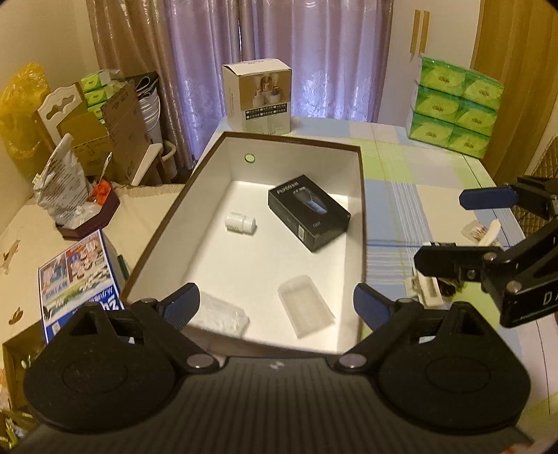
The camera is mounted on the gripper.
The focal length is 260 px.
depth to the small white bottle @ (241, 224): 0.40 meters
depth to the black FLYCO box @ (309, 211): 0.39 meters
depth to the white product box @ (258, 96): 0.50 meters
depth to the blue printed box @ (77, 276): 0.41 meters
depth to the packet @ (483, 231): 0.39 meters
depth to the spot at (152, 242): 0.28 meters
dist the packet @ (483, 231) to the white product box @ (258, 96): 0.53 meters
